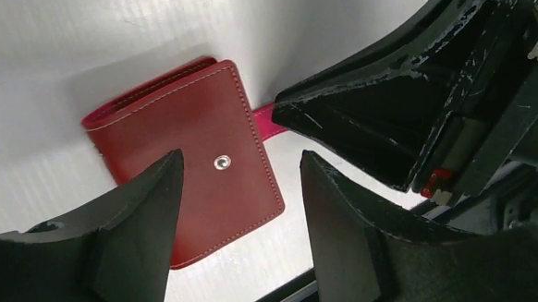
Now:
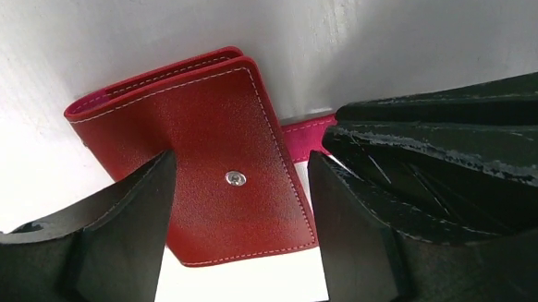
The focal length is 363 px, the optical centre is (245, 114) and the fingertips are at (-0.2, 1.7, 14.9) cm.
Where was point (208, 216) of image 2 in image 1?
[200, 203]
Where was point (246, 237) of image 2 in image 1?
[231, 217]
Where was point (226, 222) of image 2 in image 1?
[214, 205]
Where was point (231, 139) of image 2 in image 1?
[218, 129]
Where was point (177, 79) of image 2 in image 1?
[177, 83]
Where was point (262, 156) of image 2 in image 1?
[241, 139]
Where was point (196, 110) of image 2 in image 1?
[191, 107]
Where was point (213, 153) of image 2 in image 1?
[204, 143]
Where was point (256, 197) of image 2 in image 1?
[238, 177]
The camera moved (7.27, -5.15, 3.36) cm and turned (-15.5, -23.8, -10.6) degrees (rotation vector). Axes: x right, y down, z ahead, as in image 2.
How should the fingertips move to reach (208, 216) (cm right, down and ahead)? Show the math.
In image 1: (200, 203)
Lens distortion: small
Corrected for the turn = (200, 203) rotated by (15.5, 23.8, 10.6) degrees = (347, 108)
Parallax in x = 347 - 208 = 139 px
Pixels from centre = 347 - 245 = 102 px
Depth = (focal length · move right - pixels from centre · move ahead) / parallax = (363 · 7.27 - 102 · 3.36) / 139 = (2639.01 - 342.72) / 139 = 2296.29 / 139 = 16.5 cm
Right of the camera = (x - centre x) · depth / focal length = (208 - 245) · 16.5 / 363 = -1.7 cm
Down from the camera = (y - centre y) · depth / focal length = (216 - 114) · 16.5 / 363 = 4.6 cm
Offset = (right, down, depth) - fingertips = (-1.7, 4.6, 16.5) - (-0.2, 1.7, 14.9) = (-1.5, 2.9, 1.6) cm
Between the fingers? no
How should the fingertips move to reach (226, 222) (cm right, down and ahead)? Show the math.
In image 1: (214, 205)
Lens distortion: small
Corrected for the turn = (214, 205) rotated by (15.5, 23.8, 10.6) degrees = (360, 113)
Parallax in x = 360 - 226 = 134 px
Pixels from centre = 360 - 245 = 115 px
Depth = (focal length · move right - pixels from centre · move ahead) / parallax = (363 · 7.27 - 115 · 3.36) / 134 = (2639.01 - 386.4) / 134 = 2252.61 / 134 = 16.8 cm
Right of the camera = (x - centre x) · depth / focal length = (226 - 245) · 16.8 / 363 = -0.9 cm
Down from the camera = (y - centre y) · depth / focal length = (222 - 114) · 16.8 / 363 = 5.0 cm
Offset = (right, down, depth) - fingertips = (-0.9, 5.0, 16.8) - (-0.2, 1.7, 14.9) = (-0.7, 3.3, 1.9) cm
Between the fingers? no
